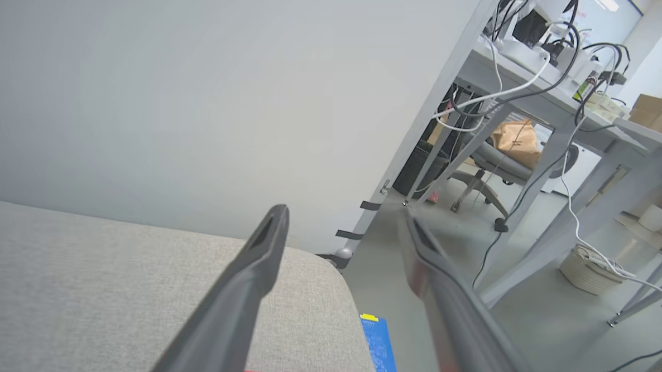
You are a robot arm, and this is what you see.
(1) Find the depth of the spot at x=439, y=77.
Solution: approximately 49.0 cm
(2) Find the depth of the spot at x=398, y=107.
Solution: approximately 50.9 cm
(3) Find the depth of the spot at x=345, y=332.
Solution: approximately 35.4 cm
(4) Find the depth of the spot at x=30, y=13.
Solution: approximately 34.9 cm
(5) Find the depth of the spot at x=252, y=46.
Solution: approximately 41.9 cm
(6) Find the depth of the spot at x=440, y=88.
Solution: approximately 50.7 cm
